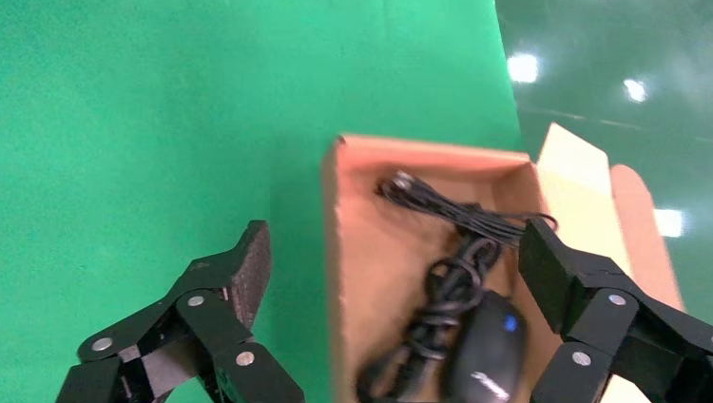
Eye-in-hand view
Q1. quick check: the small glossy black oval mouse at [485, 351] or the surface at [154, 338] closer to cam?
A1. The surface at [154, 338].

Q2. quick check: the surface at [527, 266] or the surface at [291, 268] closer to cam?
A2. The surface at [527, 266].

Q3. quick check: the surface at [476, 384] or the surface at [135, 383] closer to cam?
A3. The surface at [135, 383].

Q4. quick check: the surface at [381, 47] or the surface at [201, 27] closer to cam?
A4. The surface at [201, 27].

